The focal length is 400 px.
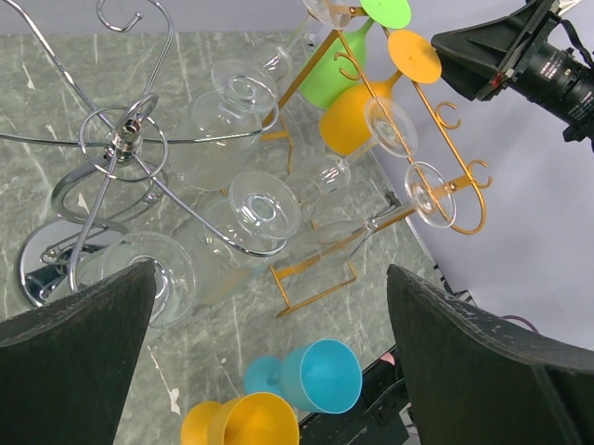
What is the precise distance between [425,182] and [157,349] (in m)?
0.40

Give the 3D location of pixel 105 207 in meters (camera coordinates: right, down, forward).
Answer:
(-0.272, -0.022, 0.558)

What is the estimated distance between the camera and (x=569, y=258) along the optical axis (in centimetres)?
72.5

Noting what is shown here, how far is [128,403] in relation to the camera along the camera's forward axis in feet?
1.58

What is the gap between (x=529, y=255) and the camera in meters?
0.78

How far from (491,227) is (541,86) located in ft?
1.36

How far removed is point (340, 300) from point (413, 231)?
0.919ft

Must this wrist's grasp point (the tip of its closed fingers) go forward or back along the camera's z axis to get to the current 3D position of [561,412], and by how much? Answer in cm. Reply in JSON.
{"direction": "back", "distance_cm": 9.3}

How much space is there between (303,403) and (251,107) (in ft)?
1.06

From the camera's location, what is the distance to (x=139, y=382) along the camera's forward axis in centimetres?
49.8

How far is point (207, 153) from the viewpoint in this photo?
0.30 metres

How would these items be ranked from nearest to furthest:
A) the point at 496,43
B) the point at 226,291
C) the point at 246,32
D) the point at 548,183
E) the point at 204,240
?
the point at 204,240 → the point at 226,291 → the point at 496,43 → the point at 548,183 → the point at 246,32

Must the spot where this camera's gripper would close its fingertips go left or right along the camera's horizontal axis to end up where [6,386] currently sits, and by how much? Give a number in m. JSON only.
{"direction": "left", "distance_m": 0.041}

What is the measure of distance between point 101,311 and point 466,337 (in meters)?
0.09

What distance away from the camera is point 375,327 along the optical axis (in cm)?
73.1

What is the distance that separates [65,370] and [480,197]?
44.1 centimetres

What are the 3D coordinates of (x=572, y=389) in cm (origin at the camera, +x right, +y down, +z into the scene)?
(3.7, 2.2, 5.4)

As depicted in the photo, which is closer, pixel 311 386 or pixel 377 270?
pixel 311 386

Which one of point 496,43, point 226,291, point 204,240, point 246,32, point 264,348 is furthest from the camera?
point 246,32

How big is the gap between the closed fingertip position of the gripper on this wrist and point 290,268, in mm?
500

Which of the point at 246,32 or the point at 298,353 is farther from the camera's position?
the point at 246,32

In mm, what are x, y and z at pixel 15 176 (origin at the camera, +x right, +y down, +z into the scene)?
(-371, -60, 512)

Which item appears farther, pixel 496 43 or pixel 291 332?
pixel 291 332

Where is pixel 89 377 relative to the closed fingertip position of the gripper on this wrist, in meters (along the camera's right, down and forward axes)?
(-0.042, 0.021, -0.050)

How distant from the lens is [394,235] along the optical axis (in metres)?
0.85

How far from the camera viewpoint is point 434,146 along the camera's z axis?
0.85 m

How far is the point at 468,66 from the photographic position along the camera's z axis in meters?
0.46
